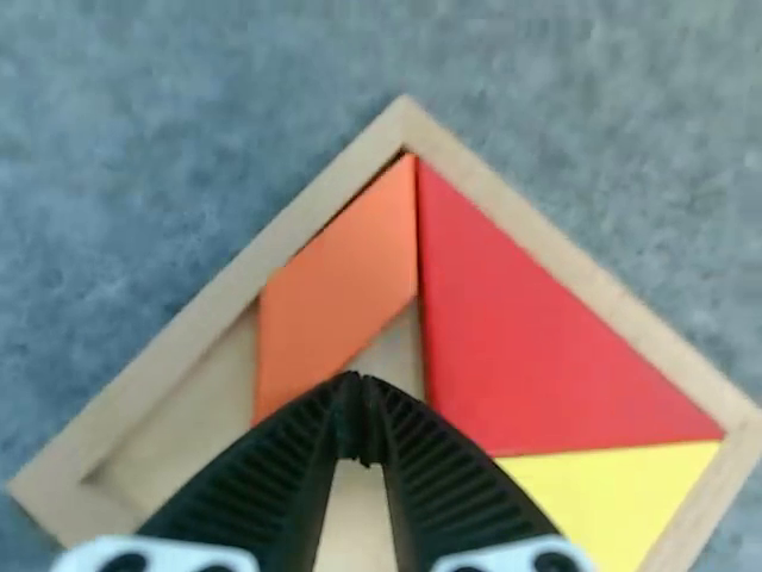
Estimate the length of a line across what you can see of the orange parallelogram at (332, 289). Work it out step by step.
Actual size ~ 2.5 cm
Endpoints: (299, 254), (375, 334)
Size in the image = sqrt((375 - 299)**2 + (334 - 254)**2) = 110 px
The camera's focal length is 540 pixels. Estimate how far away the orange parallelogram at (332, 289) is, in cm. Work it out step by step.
Distance from the camera = focal length * actual size / size in the image = 540 * 2.5 / 110 = 12.3 cm
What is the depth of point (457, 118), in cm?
14.2
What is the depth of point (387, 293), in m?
0.12
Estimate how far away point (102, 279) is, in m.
0.12
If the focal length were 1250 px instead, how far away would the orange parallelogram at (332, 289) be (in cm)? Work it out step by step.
Distance from the camera = focal length * actual size / size in the image = 1250 * 2.5 / 110 = 28.4 cm
